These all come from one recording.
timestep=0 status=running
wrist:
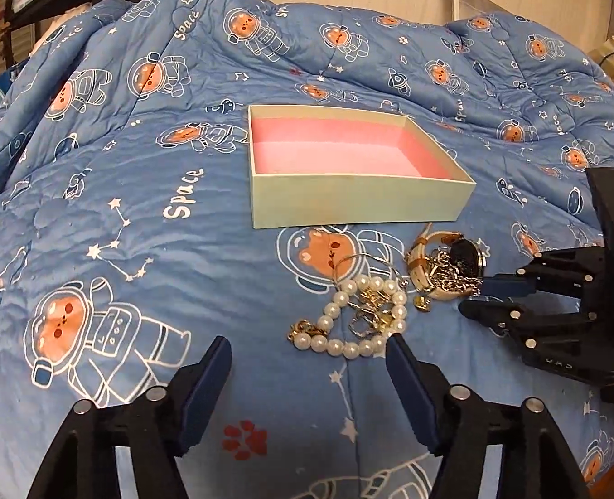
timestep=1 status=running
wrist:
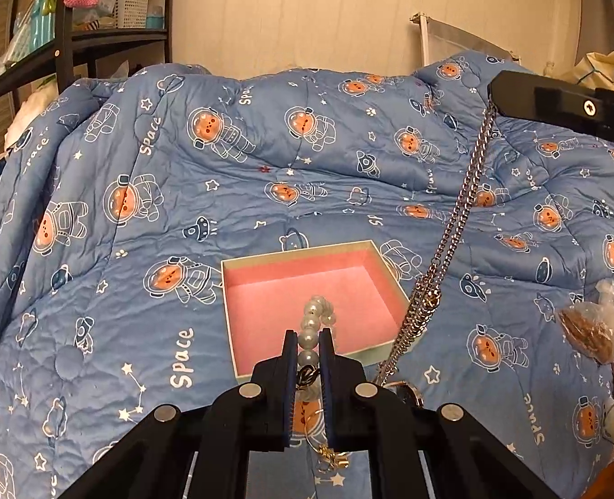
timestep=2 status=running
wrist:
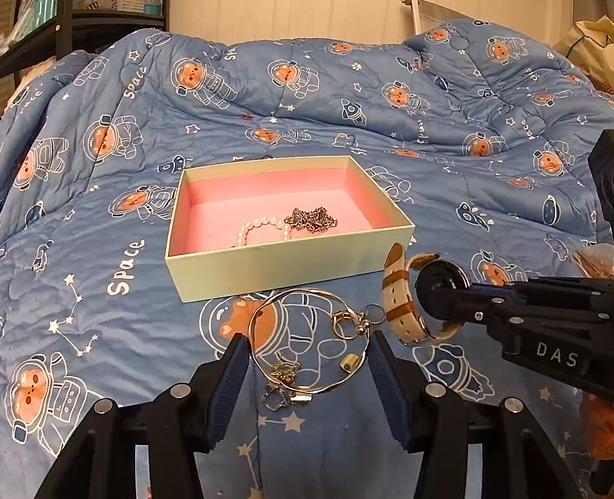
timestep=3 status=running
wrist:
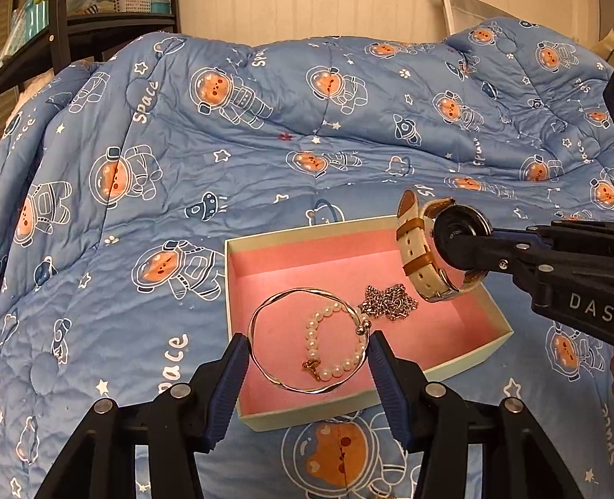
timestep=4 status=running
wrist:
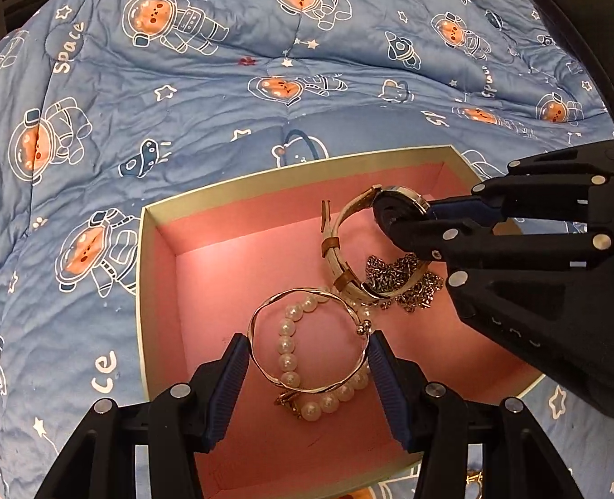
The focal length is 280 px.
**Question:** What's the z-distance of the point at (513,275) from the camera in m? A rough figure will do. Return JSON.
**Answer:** {"result_m": 0.07}

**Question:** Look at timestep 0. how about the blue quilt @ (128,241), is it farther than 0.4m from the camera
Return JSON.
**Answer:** {"result": false}

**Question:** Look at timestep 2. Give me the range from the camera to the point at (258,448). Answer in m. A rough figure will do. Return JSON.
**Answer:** {"result_m": 0.13}

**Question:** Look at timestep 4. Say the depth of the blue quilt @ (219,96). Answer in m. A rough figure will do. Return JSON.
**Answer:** {"result_m": 0.27}

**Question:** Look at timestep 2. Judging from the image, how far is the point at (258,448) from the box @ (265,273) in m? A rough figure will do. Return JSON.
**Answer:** {"result_m": 0.13}

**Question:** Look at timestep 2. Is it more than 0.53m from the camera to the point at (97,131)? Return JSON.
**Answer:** {"result": false}

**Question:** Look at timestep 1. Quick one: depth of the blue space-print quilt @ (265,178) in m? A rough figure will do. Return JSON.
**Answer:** {"result_m": 0.53}

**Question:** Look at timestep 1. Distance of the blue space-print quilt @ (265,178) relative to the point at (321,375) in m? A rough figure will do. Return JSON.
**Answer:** {"result_m": 0.48}

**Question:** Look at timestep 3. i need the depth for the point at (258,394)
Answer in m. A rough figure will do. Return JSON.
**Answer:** {"result_m": 0.18}

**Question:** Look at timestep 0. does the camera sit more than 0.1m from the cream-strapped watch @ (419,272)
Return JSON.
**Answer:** {"result": true}

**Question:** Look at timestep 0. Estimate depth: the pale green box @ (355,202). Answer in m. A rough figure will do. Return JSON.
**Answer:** {"result_m": 0.21}

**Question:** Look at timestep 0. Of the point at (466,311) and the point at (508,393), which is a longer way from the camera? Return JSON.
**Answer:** {"result": "point at (466,311)"}

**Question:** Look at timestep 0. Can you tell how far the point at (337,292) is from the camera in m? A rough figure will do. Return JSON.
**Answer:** {"result_m": 0.18}

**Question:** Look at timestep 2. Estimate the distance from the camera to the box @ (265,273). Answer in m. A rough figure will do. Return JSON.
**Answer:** {"result_m": 0.21}

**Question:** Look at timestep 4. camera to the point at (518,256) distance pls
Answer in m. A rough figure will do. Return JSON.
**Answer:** {"result_m": 0.07}

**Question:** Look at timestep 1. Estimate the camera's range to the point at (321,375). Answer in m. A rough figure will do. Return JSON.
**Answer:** {"result_m": 0.09}

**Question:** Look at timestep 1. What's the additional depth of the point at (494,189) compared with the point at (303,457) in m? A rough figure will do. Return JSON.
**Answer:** {"result_m": 0.31}

